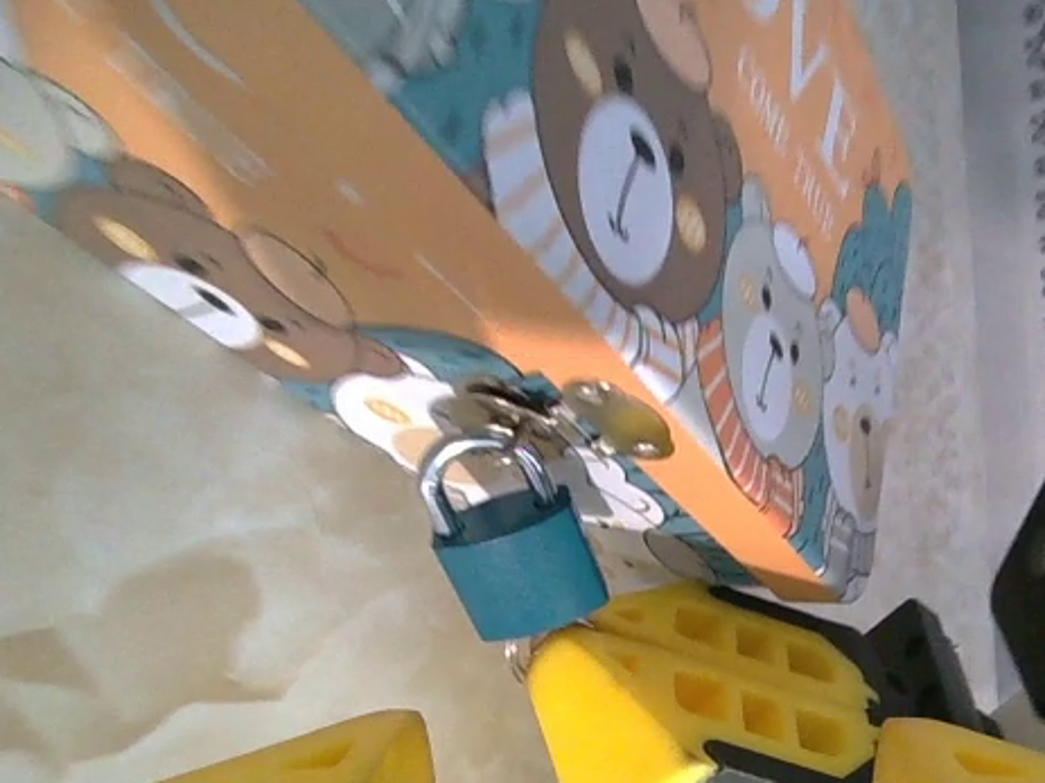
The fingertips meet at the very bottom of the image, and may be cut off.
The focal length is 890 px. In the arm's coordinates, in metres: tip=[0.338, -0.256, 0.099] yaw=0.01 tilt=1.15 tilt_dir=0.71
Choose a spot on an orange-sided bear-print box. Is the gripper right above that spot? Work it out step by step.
Orange-sided bear-print box: at (423, 141)
Where the gripper would land: (178, 701)
Gap right in the image: about -0.025 m (measured in the arm's xy plane; from this camera angle, the point appears right of the landing spot)
Gap up in the image: about 0.063 m
Image right, in the arm's axes = (cos(yaw), sin(yaw)) = (cos(0.01), sin(0.01)) = (1.000, 0.010)
Image up, in the arm's axes = (-sin(yaw), cos(yaw)) = (-0.010, 1.000)
Move = gap right * image right + gap up * image up = -0.025 * (1.000, 0.010) + 0.063 * (-0.010, 1.000) = (-0.026, 0.063) m
Goal = tip + move = (0.338, -0.256) + (-0.026, 0.063) = (0.312, -0.193) m
Length of the move = sqrt((-0.026)^2 + 0.063^2) = 0.068 m
Lined up (within 0.02 m)? 0.068 >= 0.02, so no
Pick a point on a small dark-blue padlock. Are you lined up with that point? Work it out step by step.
Small dark-blue padlock: at (517, 562)
Where the gripper would land: (178, 701)
Gap right in the image: about 0.032 m
Gap up in the image: about 0.023 m
Image right, in the arm's axes = (cos(yaw), sin(yaw)) = (cos(0.01), sin(0.01)) = (1.000, 0.010)
Image up, in the arm's axes = (-sin(yaw), cos(yaw)) = (-0.010, 1.000)
Move = gap right * image right + gap up * image up = 0.032 * (1.000, 0.010) + 0.023 * (-0.010, 1.000) = (0.032, 0.023) m
Goal = tip + move = (0.338, -0.256) + (0.032, 0.023) = (0.370, -0.233) m
Length of the move = sqrt(0.032^2 + 0.023^2) = 0.039 m
Lined up (within 0.02 m)? 0.039 >= 0.02, so no
